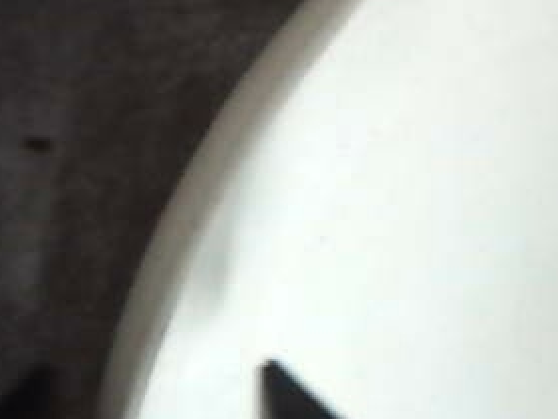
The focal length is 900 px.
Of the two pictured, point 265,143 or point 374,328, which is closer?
point 265,143

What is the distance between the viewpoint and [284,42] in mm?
116

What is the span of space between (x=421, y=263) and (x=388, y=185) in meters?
0.021

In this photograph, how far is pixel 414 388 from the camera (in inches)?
6.74

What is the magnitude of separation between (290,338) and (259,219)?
0.026m

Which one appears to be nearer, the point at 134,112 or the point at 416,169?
the point at 134,112

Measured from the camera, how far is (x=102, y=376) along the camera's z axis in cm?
13.4

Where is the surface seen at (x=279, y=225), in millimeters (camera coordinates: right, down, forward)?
(0, 2, 133)

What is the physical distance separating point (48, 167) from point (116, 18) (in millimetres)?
22

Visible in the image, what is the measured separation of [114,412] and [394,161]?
0.194ft

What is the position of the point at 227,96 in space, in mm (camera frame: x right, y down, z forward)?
(-7, -17, 131)

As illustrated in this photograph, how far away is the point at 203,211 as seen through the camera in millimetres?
104

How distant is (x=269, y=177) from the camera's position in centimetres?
12.6

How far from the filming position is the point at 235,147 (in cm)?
10.5

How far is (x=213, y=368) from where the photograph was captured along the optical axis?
0.447 feet

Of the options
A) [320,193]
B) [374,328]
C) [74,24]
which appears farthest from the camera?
[374,328]

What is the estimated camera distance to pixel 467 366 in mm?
180

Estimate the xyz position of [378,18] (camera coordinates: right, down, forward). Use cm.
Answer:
(1.4, -2.6, 12.6)

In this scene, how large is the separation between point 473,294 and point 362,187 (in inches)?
1.69

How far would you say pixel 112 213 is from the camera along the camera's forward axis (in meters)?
0.126

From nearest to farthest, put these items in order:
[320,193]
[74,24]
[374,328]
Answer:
[74,24] → [320,193] → [374,328]

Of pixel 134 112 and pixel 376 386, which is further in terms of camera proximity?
pixel 376 386
